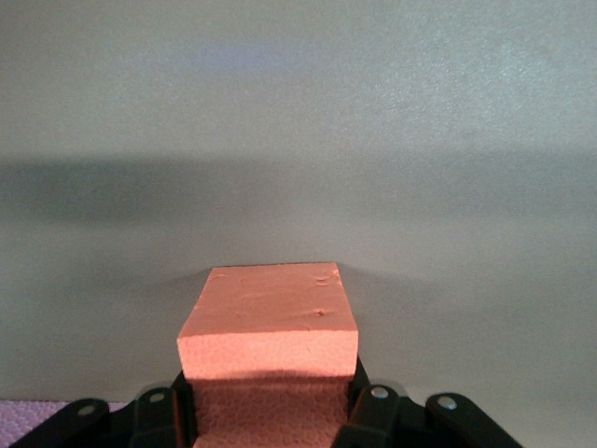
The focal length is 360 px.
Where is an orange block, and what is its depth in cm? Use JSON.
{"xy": [268, 338], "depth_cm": 11.8}
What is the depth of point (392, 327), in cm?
18.5
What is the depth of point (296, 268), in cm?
17.1
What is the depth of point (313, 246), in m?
0.175
